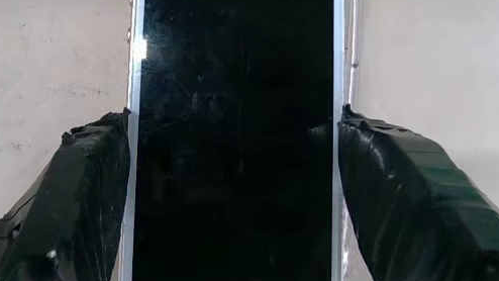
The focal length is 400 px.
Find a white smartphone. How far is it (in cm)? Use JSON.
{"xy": [231, 260], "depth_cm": 9.7}
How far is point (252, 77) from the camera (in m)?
0.10
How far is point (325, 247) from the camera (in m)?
0.10
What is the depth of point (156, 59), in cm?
10.3
